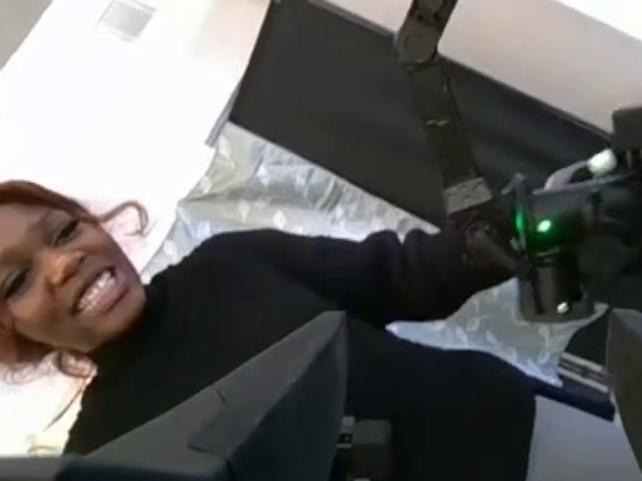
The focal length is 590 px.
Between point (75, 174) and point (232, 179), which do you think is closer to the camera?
point (232, 179)

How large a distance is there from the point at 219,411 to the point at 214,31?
128.70 inches

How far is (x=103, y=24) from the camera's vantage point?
10.226 ft

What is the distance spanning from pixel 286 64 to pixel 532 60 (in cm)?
135.9

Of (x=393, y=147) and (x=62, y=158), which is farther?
(x=62, y=158)

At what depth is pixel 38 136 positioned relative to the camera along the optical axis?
9.674ft

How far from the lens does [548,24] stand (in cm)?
246.9

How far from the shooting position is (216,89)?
3020 millimetres

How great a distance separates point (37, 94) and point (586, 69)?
2599mm

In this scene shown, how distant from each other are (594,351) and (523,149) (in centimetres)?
80.0

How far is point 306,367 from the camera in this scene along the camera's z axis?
8.2 cm

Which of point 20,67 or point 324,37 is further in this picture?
point 20,67

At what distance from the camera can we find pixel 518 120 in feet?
6.505

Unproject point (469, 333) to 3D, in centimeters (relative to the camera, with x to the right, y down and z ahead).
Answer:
(54.2, 34.0, 208.3)

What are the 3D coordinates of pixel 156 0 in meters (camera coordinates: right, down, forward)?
(-0.819, -1.222, 3.158)

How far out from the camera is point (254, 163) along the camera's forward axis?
195.6 cm

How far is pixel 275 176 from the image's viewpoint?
1939 millimetres

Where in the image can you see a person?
[217,358]
